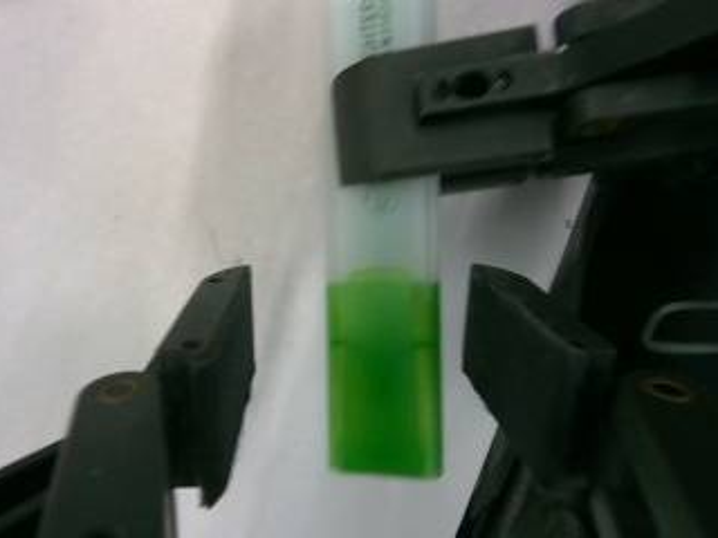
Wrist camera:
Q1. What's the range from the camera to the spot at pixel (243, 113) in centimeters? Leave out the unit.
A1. 15

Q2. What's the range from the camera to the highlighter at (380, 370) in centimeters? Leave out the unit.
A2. 10

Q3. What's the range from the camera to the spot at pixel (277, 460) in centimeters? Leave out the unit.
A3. 16

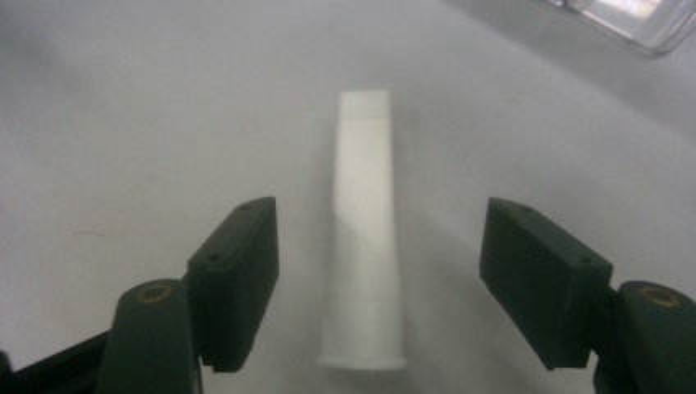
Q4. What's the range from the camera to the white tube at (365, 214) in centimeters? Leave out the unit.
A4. 11

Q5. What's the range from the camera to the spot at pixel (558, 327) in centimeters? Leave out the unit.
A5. 7

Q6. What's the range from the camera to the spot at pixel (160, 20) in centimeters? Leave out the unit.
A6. 17

